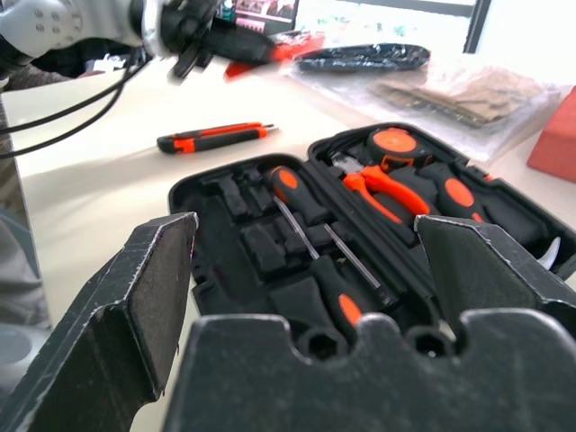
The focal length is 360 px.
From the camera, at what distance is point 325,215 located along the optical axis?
30.6 centimetres

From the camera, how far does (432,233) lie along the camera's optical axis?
9.3 cm

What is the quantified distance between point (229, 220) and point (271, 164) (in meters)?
0.085

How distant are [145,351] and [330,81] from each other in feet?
1.967

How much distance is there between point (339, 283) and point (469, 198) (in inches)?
5.75

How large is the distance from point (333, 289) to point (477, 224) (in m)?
0.176

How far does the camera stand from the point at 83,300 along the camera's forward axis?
6.1cm

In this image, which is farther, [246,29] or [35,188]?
[35,188]

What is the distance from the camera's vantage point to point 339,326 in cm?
22.6

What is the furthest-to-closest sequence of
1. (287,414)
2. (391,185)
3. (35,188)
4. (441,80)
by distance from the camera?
(441,80) > (35,188) > (391,185) > (287,414)

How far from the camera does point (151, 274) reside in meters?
0.066

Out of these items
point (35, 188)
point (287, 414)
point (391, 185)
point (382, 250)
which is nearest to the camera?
point (287, 414)

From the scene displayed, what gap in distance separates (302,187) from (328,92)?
292 mm

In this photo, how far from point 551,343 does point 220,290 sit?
0.220 metres

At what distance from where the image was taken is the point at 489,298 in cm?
6.9

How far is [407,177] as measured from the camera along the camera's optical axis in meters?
0.341

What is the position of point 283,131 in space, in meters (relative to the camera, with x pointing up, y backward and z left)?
(0.109, -0.475, 0.002)

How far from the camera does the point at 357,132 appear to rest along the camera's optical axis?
403mm

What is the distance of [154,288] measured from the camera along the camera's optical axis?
0.067 meters

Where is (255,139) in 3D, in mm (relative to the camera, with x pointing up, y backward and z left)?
(96, -462, 38)

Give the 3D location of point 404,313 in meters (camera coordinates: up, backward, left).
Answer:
(-0.068, -0.241, -0.082)

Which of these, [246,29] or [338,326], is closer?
[338,326]

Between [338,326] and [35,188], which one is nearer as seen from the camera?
[338,326]
